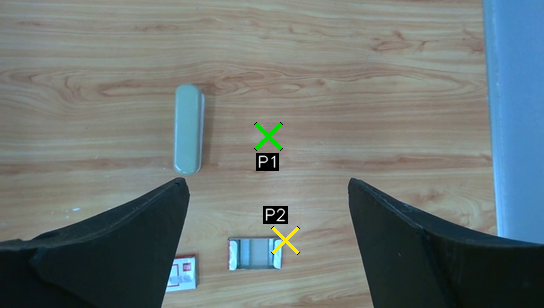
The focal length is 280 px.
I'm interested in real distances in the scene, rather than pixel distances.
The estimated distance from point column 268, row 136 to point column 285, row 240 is 14 centimeters.
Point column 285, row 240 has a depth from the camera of 37 centimeters.
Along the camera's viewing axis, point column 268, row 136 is 37 centimeters out.
